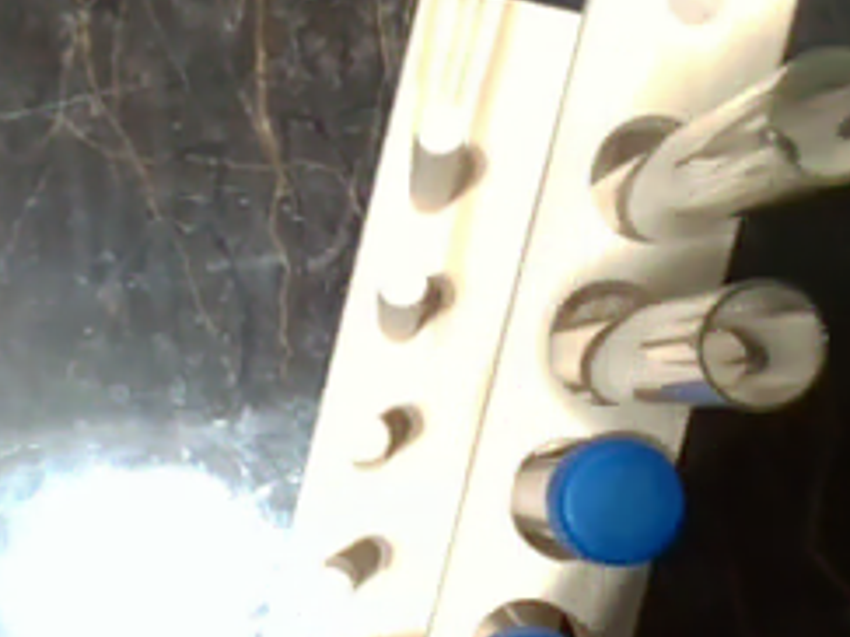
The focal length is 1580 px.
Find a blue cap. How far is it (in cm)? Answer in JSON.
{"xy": [613, 491], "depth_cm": 25.0}
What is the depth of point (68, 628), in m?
0.364
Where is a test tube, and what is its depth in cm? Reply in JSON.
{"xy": [799, 134], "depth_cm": 19.5}
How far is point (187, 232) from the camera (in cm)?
36.1
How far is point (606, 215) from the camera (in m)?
0.278
